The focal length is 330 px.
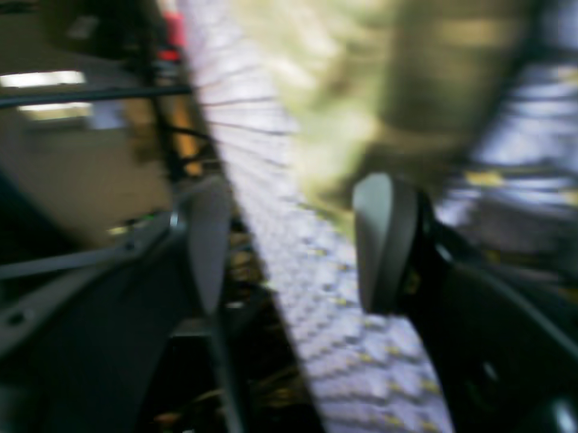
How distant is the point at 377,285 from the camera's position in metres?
0.084

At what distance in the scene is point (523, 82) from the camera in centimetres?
8.3

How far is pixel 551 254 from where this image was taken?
0.284ft

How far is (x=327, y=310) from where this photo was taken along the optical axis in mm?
251

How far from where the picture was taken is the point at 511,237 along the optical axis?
0.316ft

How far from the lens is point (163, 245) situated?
80 millimetres

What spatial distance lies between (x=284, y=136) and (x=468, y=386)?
0.216 metres

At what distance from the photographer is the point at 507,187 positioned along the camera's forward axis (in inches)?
3.70

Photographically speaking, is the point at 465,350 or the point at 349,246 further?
the point at 349,246

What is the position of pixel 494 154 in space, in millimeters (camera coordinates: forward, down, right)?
(96, -18, 61)

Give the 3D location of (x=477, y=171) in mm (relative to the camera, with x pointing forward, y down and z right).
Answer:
(102, -14, 60)

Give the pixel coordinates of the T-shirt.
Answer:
(324, 91)

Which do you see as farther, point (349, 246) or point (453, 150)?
point (349, 246)

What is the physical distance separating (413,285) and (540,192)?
4.2 centimetres

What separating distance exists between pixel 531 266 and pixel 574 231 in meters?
0.017

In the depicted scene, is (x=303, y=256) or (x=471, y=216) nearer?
(x=471, y=216)

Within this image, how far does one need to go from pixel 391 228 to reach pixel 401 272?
0.038 ft

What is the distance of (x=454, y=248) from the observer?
0.074 metres
